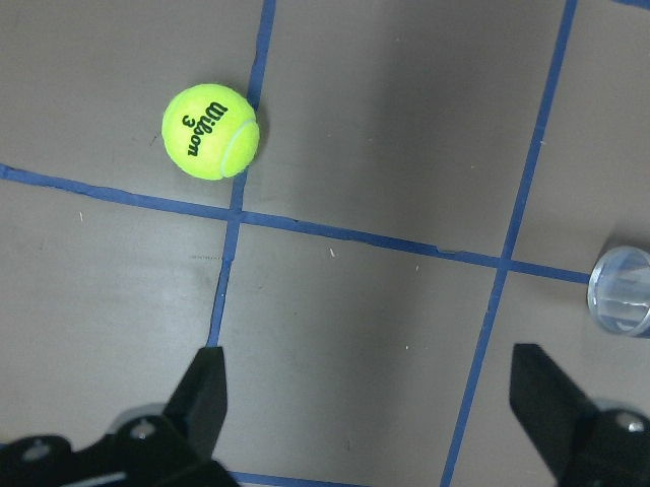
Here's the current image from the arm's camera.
is point (53, 472) further away than 20 centimeters from cam Answer: no
If I'm looking through this camera, how far away is point (329, 187)? Answer: 39.2 centimeters
Camera distance of point (268, 456)? Answer: 43.0 centimeters
Range to point (211, 356)? Answer: 13.5 centimeters
Judging from the image, how far is point (211, 356) from point (210, 219)? Answer: 26.4 centimeters
How far is point (109, 38) from me, looking through this camera? Answer: 35.4 centimeters
Tell me the distance between the camera and point (210, 219). Answer: 38.6 centimeters
